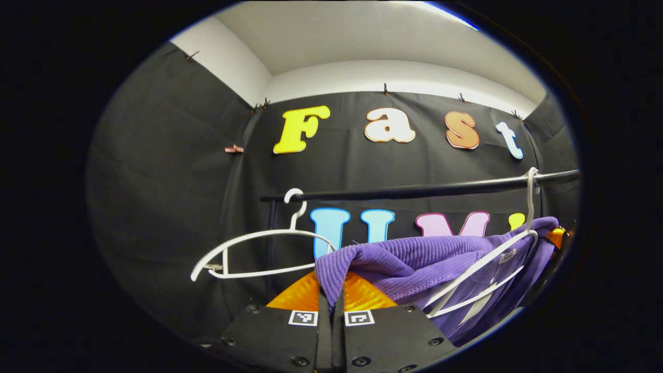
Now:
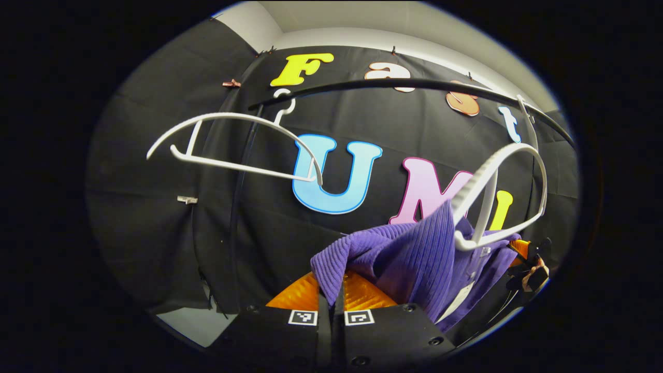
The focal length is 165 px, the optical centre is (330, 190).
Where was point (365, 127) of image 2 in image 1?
[374, 190]
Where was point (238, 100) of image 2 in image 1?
[245, 168]
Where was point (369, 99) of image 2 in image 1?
[374, 159]
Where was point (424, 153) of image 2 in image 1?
[435, 206]
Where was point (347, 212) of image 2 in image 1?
hidden
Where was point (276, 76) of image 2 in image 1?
[277, 141]
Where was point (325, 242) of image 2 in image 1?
hidden
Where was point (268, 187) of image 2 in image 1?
[291, 258]
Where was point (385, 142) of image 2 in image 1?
[396, 205]
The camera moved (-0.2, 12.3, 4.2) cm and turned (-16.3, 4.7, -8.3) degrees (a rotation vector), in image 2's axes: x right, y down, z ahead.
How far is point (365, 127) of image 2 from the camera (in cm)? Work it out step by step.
In image 1: (374, 190)
Lens distortion: too large to triangulate
Depth ≈ 59.1 cm
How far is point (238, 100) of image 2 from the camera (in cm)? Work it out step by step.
In image 1: (245, 168)
Lens distortion: too large to triangulate
Depth ≈ 69.8 cm
